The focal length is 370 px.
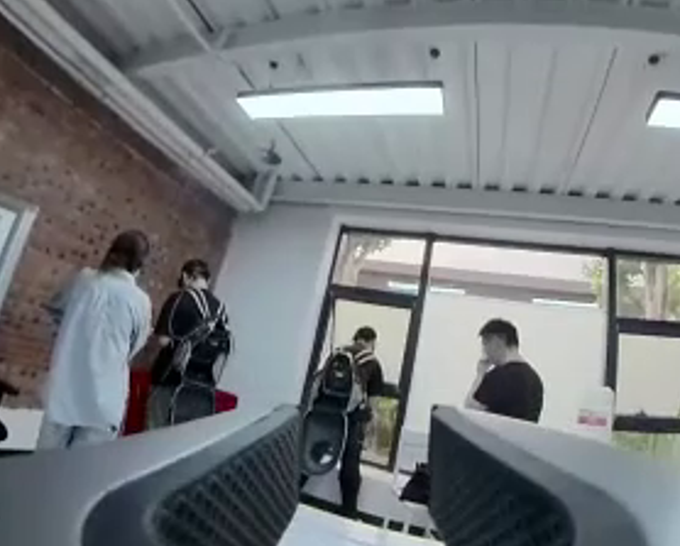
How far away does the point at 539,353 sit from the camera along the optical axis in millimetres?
3105

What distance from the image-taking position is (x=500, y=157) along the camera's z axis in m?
2.685

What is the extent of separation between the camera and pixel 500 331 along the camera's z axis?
203.2 cm

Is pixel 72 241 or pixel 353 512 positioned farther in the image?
pixel 353 512

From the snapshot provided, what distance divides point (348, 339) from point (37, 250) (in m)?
2.772

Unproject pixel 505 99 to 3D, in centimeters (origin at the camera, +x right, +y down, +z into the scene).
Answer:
(105.2, -109.9, 205.1)

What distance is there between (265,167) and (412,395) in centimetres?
274.0

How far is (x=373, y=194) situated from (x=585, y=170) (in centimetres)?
196.9

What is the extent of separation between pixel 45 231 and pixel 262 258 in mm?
2174

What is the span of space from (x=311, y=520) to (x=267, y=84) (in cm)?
268.0

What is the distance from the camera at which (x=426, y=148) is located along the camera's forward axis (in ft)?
9.209

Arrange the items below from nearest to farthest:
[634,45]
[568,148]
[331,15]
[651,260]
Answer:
1. [634,45]
2. [331,15]
3. [568,148]
4. [651,260]

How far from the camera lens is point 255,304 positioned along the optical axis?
390.2cm

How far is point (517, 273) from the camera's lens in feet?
11.054

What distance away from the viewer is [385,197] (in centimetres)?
353.6

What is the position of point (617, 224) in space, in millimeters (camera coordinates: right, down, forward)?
(2462, -382, 2748)

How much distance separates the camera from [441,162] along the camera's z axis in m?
2.971

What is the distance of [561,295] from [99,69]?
4147 millimetres

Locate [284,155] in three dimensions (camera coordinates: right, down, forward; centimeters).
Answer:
(-55.0, -113.9, 347.4)

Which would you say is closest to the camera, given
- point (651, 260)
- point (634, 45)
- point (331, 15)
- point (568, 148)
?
point (634, 45)

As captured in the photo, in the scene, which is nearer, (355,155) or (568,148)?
(568,148)

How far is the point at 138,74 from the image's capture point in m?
2.285

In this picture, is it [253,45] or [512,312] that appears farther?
[512,312]
